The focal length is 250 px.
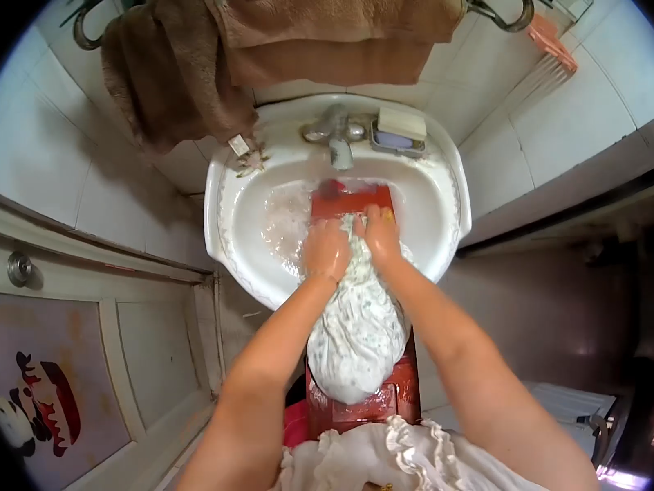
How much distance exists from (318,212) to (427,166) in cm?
27.6

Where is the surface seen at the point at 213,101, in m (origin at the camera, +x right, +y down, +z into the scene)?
(-0.175, -0.218, 0.308)

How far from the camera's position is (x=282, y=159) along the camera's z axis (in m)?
0.522

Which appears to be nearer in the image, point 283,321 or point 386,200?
point 283,321

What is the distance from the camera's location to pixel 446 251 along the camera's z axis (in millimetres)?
498

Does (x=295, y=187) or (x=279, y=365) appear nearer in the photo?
(x=279, y=365)

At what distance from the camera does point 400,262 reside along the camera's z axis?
0.406 m

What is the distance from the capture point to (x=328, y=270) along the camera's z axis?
414 millimetres

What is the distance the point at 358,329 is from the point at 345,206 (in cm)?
29.3

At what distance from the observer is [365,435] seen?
25.7 cm

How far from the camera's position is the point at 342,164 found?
44.4cm

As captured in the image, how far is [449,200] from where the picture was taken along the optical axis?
20.08 inches

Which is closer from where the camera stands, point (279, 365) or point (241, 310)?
point (279, 365)

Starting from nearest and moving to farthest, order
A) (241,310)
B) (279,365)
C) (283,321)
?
(279,365)
(283,321)
(241,310)

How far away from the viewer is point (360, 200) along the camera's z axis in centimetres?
58.0

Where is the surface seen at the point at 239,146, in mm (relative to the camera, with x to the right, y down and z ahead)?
(-168, -187, 431)

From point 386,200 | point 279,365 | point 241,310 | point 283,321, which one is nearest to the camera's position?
point 279,365

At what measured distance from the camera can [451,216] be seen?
504 mm

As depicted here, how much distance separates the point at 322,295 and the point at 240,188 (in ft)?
0.943

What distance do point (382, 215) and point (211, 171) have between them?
35.1 centimetres

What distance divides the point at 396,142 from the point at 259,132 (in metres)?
0.307

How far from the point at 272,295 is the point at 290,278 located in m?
0.063

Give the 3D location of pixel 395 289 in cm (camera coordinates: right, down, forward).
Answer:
(11.1, 7.0, 39.1)
